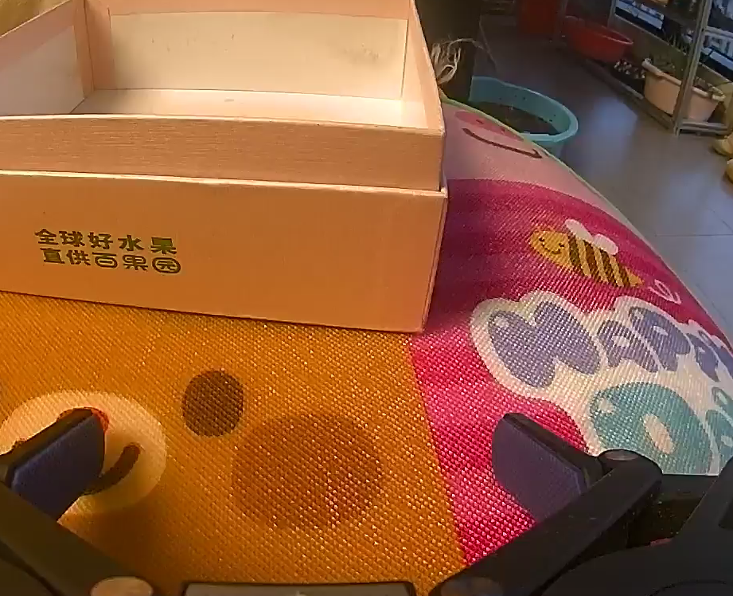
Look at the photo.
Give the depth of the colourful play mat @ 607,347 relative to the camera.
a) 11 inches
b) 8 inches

b)

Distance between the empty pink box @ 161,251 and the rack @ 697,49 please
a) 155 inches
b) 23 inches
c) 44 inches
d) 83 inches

d)

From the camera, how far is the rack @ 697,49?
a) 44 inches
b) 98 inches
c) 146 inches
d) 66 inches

d)

